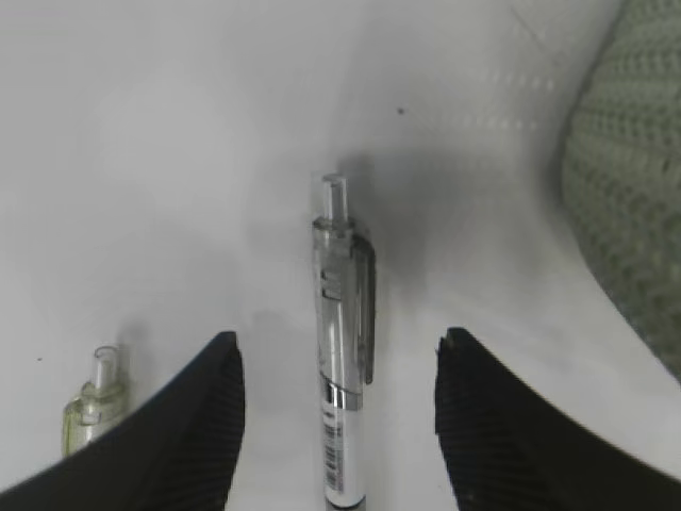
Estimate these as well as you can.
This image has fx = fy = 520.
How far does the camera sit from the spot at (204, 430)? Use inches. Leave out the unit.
3.5
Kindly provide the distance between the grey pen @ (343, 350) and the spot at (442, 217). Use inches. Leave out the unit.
1.7
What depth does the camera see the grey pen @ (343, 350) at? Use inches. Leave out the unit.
5.3
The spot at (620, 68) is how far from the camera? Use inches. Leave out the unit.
4.0
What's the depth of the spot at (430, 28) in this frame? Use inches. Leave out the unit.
4.7
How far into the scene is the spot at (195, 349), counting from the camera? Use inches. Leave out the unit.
5.6
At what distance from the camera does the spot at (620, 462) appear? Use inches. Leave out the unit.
2.7
